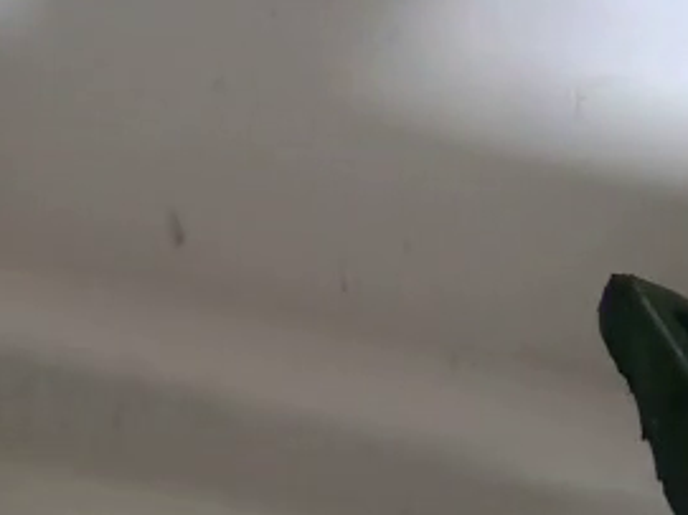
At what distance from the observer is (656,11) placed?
291 millimetres

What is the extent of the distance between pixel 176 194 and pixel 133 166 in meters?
0.017

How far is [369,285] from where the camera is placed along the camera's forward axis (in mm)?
280

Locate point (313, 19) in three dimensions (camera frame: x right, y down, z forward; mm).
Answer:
(-11, -76, 274)

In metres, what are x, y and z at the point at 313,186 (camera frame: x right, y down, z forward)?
(-0.011, -0.023, 0.277)

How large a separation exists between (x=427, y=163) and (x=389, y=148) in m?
0.014

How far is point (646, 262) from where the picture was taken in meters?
0.292

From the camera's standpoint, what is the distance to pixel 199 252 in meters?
0.272

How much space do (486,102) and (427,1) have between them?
3.8 centimetres

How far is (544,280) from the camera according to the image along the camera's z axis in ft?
0.944

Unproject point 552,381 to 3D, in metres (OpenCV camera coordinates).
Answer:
(0.069, 0.042, 0.288)

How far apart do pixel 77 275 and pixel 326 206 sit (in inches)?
3.36

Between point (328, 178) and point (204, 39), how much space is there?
2.37 inches

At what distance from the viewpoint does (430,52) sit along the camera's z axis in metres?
0.280

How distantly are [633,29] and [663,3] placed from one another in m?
0.012

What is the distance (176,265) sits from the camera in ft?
0.890

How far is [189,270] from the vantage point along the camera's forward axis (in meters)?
0.272

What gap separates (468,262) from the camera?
0.933 ft
